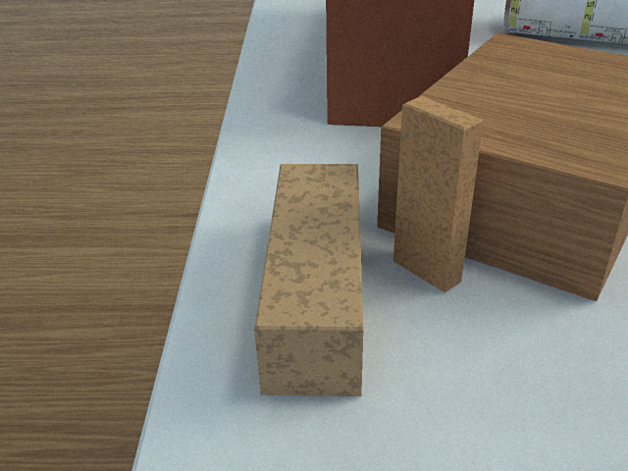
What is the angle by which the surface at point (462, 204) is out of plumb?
0 degrees
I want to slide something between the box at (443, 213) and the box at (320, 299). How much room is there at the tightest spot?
1.6 cm
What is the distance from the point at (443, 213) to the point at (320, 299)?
6.6 cm
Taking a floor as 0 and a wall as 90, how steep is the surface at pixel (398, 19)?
90 degrees
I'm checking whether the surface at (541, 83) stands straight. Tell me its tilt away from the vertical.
90 degrees
